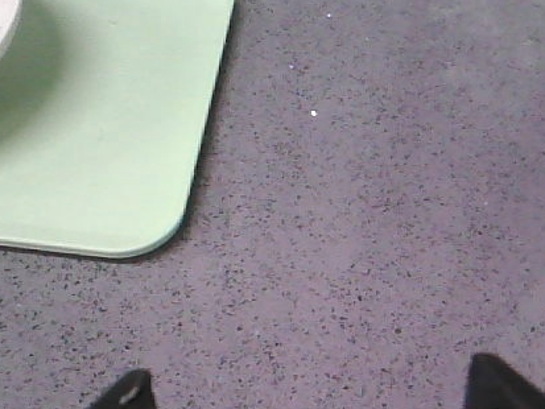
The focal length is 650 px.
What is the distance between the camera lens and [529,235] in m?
0.381

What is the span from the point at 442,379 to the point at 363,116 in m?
0.189

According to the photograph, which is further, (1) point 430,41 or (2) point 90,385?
(1) point 430,41

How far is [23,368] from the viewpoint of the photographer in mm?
313

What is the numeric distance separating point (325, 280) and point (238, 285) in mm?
48

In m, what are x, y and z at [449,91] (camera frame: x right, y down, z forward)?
(0.125, -0.080, 0.459)

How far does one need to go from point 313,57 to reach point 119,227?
0.645ft

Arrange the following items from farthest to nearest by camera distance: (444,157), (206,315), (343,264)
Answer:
(444,157) > (343,264) > (206,315)

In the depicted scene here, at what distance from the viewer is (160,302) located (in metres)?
0.339

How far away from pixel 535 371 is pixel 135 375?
27.5 centimetres

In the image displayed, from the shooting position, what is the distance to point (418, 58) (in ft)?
1.574

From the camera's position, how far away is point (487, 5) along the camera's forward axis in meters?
0.527

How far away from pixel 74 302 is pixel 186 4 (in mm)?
258

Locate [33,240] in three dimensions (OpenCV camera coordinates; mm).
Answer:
(-125, 19, 348)

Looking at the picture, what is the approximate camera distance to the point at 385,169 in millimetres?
408

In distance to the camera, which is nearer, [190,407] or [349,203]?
[190,407]

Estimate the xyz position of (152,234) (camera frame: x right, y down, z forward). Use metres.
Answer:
(-0.065, 0.016, 0.357)

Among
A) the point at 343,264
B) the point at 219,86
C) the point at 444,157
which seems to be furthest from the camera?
the point at 219,86

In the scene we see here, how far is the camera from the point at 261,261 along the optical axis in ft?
1.176

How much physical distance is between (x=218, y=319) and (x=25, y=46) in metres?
0.248

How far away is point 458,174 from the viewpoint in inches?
16.09

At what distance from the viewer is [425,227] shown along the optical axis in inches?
14.98

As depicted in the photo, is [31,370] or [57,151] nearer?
[31,370]
